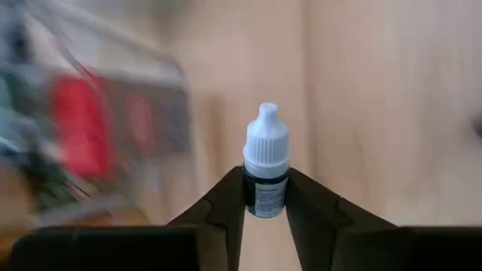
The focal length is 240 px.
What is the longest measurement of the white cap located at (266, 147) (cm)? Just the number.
3
